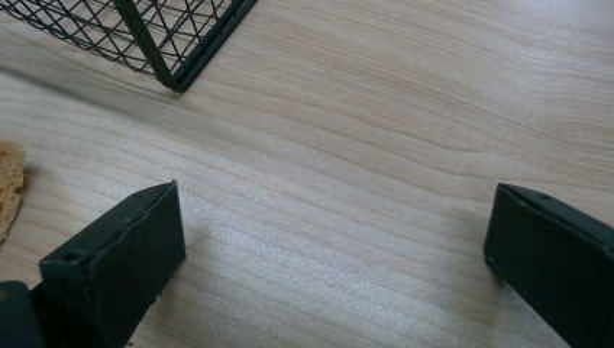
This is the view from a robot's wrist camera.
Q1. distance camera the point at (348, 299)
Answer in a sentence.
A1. The point at (348, 299) lies at roughly 9.0cm from the camera.

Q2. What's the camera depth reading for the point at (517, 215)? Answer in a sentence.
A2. Measured from the camera, the point at (517, 215) is 7.2cm away.

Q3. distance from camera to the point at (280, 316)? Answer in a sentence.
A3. The point at (280, 316) is at a depth of 8.8cm.

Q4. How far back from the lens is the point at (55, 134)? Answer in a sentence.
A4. The distance from the camera to the point at (55, 134) is 11.5cm.

